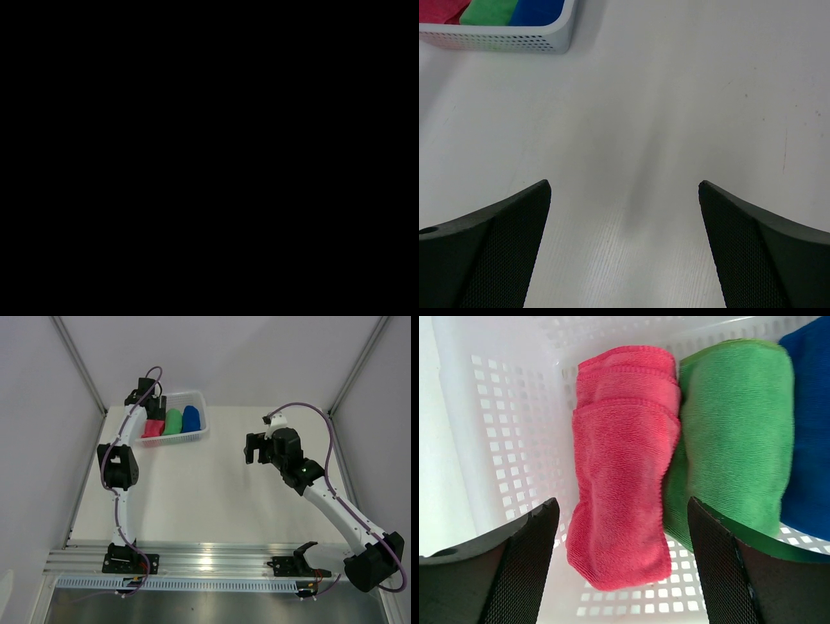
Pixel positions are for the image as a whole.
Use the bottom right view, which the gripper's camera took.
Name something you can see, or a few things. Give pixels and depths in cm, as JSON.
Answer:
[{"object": "pink-red towel", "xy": [623, 469], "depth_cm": 19.9}]

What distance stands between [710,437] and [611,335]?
13.4 centimetres

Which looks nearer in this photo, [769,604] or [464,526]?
[769,604]

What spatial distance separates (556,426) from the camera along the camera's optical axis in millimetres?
263

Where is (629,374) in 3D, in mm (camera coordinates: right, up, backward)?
(4, 71, -199)

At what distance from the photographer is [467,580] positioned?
6.6cm

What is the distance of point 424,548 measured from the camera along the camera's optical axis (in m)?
0.328

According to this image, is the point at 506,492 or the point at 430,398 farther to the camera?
the point at 430,398

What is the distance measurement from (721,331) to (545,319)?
14.5 cm

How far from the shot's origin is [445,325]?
172mm

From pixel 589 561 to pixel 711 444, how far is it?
0.126 m

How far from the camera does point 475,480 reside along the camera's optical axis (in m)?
0.192

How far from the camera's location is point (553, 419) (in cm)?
26.0

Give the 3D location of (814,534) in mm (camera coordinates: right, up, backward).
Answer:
(137, -46, -195)

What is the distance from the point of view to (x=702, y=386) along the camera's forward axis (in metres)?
0.194

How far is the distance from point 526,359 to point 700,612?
243 millimetres

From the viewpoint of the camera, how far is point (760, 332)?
0.214 m

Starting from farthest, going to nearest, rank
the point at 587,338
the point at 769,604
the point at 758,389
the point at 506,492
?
the point at 587,338, the point at 506,492, the point at 758,389, the point at 769,604
